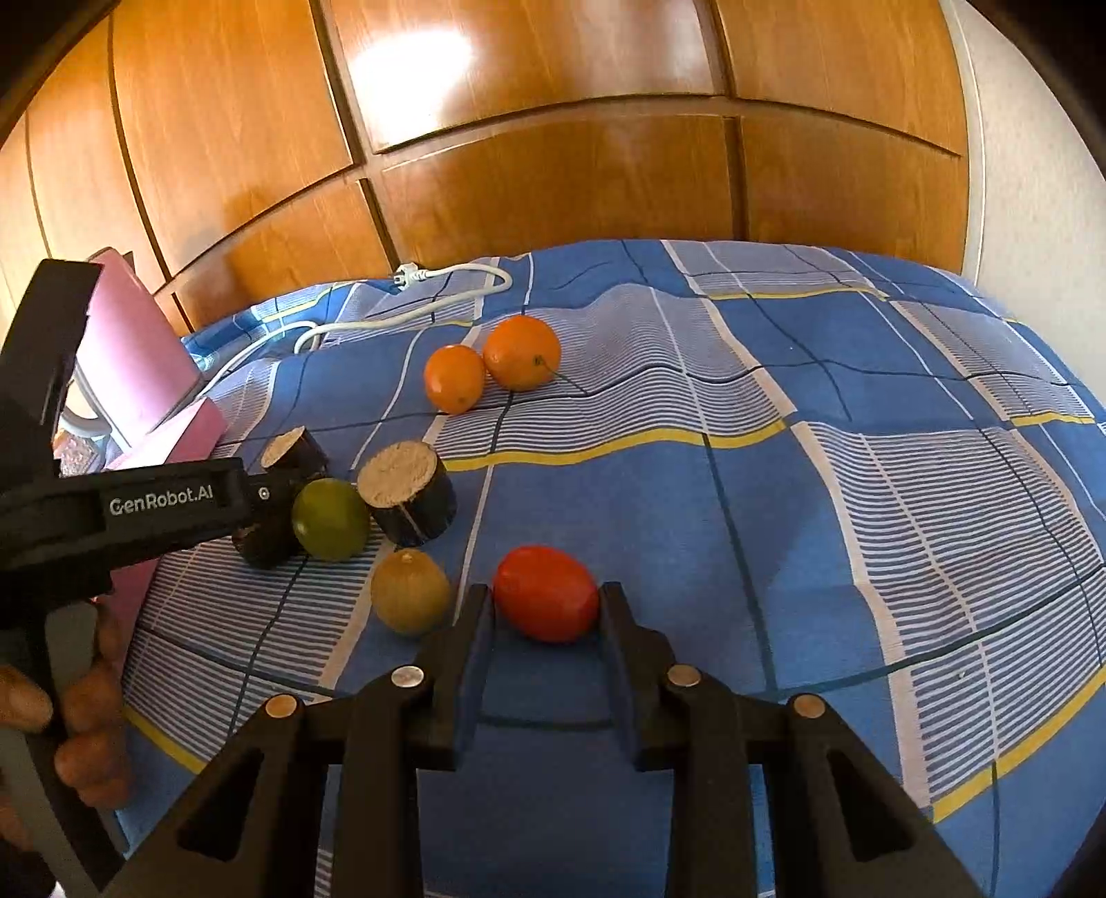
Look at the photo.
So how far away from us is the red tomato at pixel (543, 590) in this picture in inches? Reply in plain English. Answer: Roughly 4 inches from the viewpoint.
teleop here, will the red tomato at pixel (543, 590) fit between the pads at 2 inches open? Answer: Yes
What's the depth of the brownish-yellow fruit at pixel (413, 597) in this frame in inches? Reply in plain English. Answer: About 5 inches from the camera.
